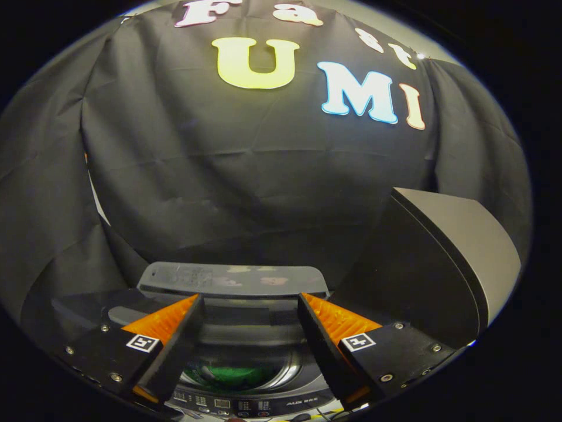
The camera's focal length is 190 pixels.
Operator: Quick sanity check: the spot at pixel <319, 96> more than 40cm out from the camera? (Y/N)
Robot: Y
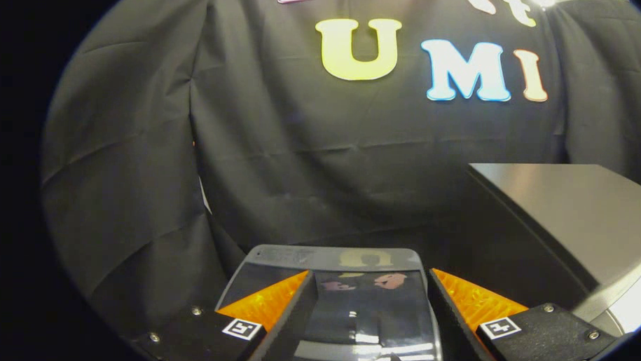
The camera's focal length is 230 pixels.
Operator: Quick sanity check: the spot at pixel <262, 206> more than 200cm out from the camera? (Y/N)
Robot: N
